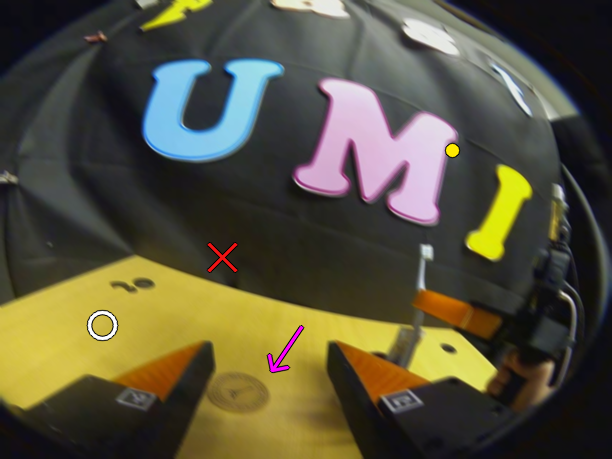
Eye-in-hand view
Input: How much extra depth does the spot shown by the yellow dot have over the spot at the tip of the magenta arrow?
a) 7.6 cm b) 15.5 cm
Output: b
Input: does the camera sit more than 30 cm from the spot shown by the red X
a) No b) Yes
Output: b
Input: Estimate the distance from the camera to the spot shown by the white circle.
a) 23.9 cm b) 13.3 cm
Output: a
